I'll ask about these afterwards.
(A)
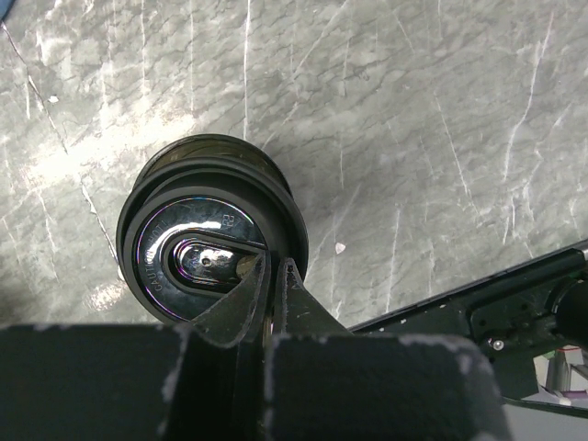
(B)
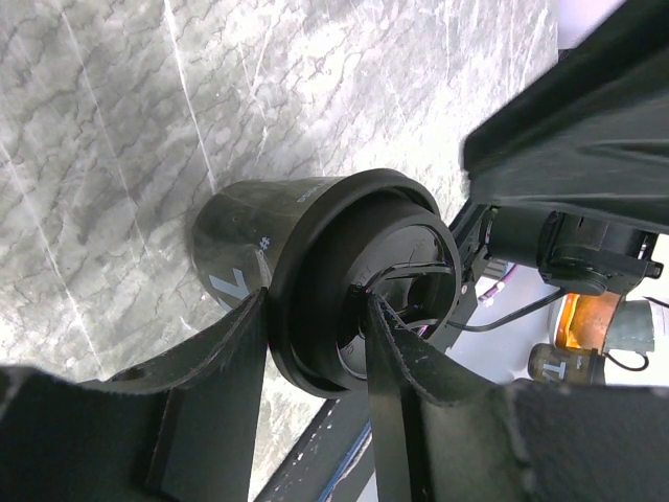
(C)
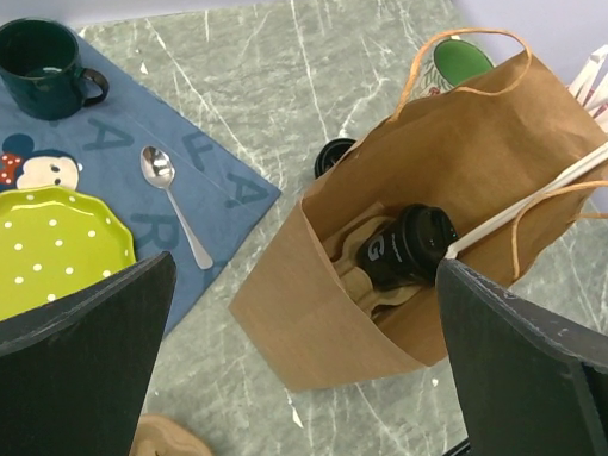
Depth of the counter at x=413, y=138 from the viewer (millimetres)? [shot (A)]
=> Close to 289 mm.
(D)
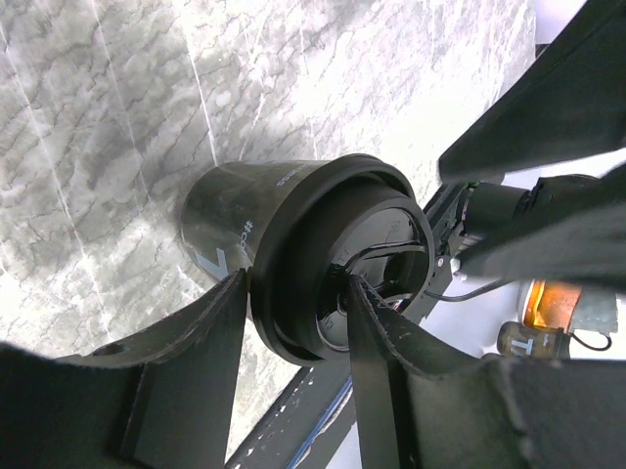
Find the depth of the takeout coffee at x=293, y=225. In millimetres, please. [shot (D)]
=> I'd estimate 130 mm.
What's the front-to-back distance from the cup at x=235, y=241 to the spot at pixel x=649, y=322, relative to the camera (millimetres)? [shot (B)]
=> 494 mm.
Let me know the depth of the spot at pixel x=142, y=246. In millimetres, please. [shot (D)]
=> The depth is 194 mm.
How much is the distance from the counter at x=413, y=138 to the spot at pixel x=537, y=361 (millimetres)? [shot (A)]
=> That's roughly 250 mm.
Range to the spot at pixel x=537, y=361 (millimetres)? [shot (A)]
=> It's 342 mm away.
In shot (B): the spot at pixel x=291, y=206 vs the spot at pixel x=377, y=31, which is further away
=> It's the spot at pixel x=377, y=31.
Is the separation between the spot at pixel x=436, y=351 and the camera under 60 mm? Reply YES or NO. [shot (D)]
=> NO.
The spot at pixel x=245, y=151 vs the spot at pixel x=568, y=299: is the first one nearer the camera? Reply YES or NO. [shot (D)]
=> YES.
